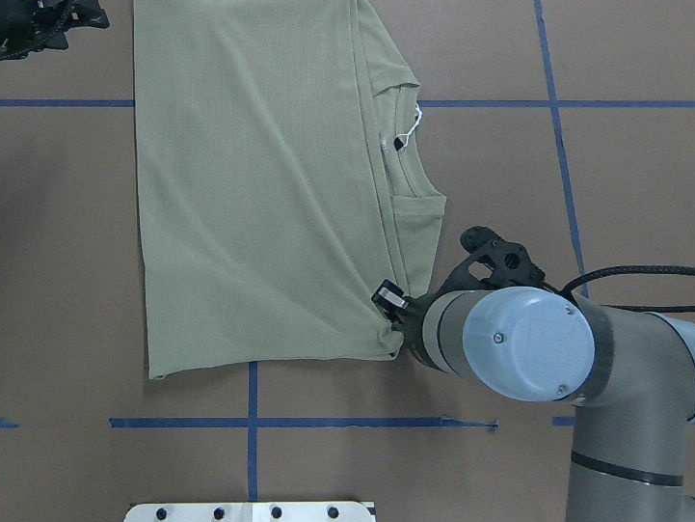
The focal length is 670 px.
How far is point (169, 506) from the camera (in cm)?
71.6
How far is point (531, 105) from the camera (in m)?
0.900
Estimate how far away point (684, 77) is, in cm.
92.3
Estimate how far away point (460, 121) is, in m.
0.895
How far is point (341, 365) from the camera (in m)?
0.778
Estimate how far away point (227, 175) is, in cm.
85.2
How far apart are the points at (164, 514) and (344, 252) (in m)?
0.348
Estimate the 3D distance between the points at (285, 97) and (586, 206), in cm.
40.8
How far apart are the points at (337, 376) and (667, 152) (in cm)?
52.3
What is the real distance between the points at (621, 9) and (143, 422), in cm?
84.4
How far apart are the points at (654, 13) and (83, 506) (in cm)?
97.6
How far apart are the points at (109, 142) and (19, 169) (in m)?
0.117
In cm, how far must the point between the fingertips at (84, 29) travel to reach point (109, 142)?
16.7
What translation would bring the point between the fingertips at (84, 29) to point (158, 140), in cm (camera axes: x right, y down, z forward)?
6.8, 12.0, 9.6
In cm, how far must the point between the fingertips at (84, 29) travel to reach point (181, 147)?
18.9
